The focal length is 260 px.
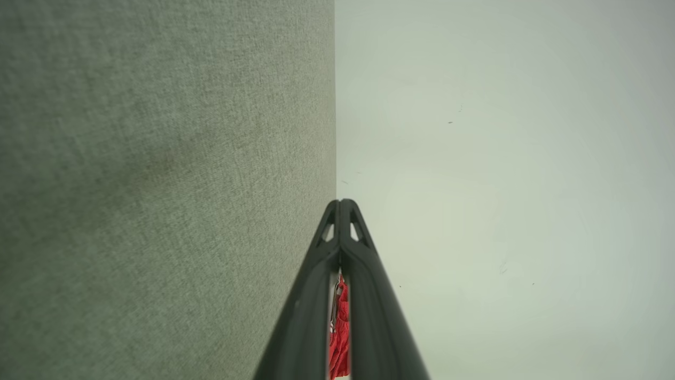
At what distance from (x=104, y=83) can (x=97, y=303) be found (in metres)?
0.076

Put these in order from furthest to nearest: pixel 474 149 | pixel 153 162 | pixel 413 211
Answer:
pixel 413 211, pixel 474 149, pixel 153 162

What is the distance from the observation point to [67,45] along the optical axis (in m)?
0.066

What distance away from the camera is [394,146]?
1.435ft

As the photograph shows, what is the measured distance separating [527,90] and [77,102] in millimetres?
501

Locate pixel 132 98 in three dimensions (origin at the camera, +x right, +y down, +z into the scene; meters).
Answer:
(-0.073, -0.033, 0.088)

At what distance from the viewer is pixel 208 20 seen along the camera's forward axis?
114 millimetres

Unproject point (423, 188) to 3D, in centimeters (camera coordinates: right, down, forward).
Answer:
(15.0, -0.3, 45.5)

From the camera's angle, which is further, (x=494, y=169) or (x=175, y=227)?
(x=494, y=169)

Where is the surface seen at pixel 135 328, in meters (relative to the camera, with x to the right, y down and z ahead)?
(-0.083, 0.057, 0.104)

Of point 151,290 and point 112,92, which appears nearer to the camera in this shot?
point 112,92

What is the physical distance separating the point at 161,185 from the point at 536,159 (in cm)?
51.0

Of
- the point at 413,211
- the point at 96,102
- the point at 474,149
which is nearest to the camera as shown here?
the point at 96,102

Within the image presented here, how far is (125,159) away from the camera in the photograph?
0.090 metres

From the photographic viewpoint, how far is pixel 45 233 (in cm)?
7.1

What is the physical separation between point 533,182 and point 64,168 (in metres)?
0.547

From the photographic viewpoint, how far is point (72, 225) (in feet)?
0.255

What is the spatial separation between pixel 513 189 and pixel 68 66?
52.9 cm

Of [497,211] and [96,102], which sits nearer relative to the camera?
[96,102]

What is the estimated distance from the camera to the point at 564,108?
38.3cm

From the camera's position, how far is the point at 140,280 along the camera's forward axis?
0.339ft

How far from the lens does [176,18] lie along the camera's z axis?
9.9 cm

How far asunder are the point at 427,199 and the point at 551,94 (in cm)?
24.6
